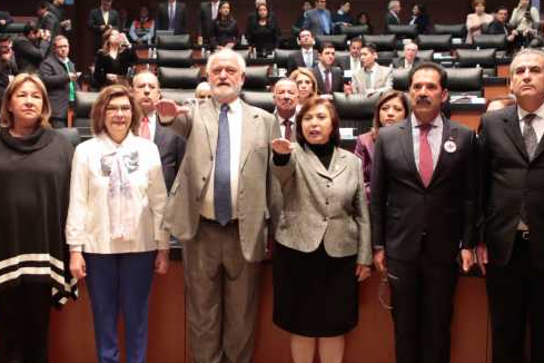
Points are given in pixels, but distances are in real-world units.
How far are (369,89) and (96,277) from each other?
460cm

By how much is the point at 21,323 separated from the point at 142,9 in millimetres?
9174

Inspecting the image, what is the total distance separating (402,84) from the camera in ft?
25.0

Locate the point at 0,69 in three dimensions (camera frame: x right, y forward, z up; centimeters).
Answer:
(-267, 717, 110)

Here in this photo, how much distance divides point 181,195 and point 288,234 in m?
0.48

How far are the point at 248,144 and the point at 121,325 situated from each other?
42.2 inches

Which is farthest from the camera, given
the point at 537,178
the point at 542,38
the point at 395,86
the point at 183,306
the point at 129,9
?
the point at 129,9

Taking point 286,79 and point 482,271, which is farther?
point 286,79

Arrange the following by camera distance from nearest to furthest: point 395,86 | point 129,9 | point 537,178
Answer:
point 537,178 < point 395,86 < point 129,9

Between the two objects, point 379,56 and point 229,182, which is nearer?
point 229,182

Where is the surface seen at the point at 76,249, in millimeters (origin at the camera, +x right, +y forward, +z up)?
(-815, 3073, -284)

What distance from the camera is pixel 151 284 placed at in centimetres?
340

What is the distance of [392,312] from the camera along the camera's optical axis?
3244mm

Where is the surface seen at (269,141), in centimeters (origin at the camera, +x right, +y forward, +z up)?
(-1, 320, 17)

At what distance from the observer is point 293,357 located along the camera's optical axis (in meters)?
3.34

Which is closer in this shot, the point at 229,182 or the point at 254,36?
the point at 229,182

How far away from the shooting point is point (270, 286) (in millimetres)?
3487

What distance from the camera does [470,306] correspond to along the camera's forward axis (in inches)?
131

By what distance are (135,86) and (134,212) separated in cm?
101

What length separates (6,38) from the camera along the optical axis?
7.40 m

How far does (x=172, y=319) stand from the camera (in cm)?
354

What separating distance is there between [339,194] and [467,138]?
0.55m

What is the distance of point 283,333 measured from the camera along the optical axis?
351cm
